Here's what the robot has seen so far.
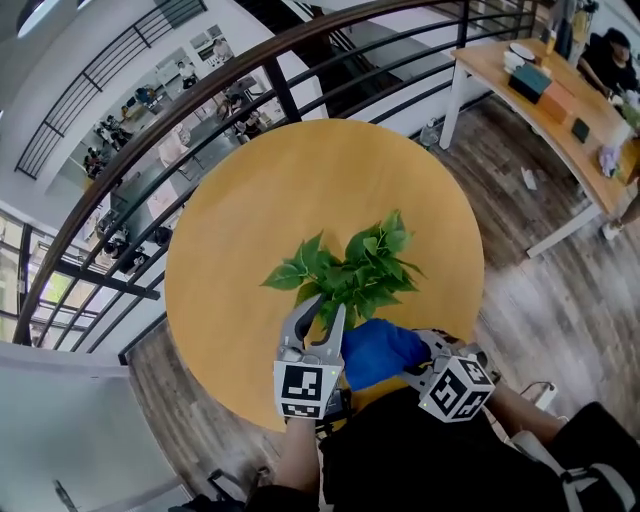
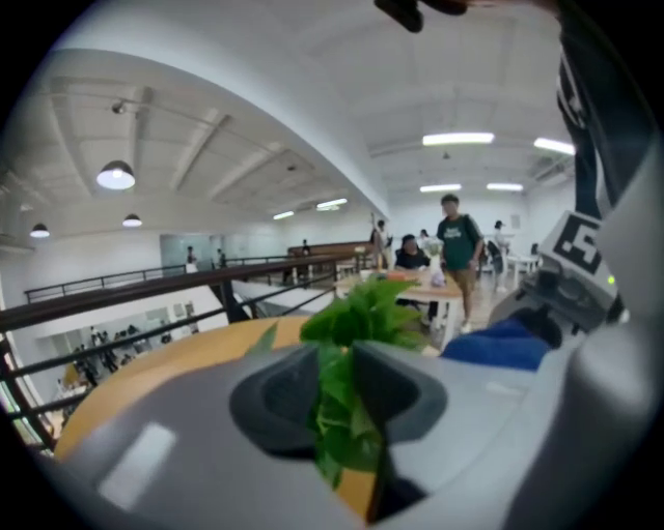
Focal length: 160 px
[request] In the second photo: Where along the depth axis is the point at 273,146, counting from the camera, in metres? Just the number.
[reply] 2.92
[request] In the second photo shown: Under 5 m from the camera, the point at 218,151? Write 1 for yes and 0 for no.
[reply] 1
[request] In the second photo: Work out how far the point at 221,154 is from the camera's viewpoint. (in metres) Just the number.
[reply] 2.87
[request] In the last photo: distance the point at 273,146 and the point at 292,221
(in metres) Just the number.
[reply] 3.95
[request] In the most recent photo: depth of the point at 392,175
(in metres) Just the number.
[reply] 4.48
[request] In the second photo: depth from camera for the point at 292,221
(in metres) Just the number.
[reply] 6.76
